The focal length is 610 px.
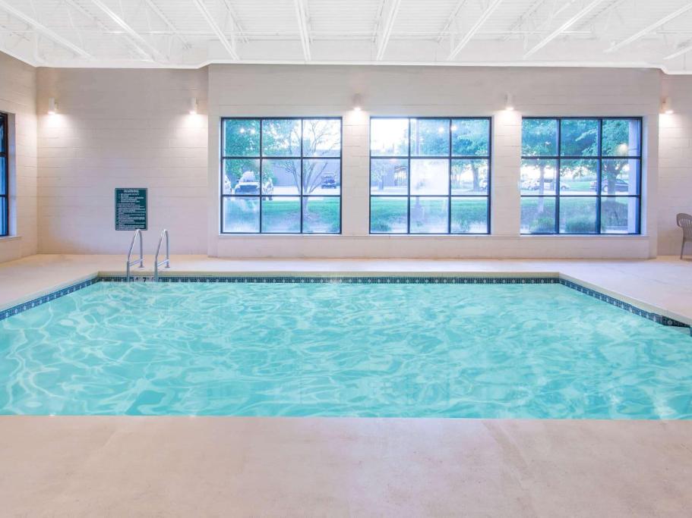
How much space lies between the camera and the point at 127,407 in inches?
155

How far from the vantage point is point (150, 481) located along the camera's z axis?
2.22 m

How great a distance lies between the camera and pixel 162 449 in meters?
2.51

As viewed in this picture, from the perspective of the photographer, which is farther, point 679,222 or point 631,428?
point 679,222

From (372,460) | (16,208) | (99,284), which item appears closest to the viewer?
(372,460)

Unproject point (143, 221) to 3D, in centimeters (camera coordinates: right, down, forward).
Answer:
(-338, -62, 1022)

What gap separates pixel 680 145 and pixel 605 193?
1476 millimetres

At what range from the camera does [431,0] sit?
7.67 meters

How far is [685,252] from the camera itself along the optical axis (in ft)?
33.8

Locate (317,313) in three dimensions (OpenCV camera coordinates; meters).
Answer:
(-0.31, 0.59, 6.54)

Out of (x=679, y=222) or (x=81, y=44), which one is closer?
(x=81, y=44)

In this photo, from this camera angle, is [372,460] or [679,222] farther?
[679,222]

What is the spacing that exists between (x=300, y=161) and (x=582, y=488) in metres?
8.43

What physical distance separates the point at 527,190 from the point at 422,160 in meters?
1.83

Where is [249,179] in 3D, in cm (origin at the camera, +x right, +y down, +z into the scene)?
(-160, -133, 1013)

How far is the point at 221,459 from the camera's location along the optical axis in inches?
94.9

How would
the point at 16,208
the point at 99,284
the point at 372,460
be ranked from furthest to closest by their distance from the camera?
the point at 16,208 > the point at 99,284 > the point at 372,460

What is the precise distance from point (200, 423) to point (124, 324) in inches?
140

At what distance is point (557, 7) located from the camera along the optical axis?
8087 mm

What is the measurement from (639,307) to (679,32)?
4.20m

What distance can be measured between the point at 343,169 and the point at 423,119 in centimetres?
158

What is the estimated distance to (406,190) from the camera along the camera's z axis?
10.1 meters

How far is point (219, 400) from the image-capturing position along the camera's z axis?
404 centimetres
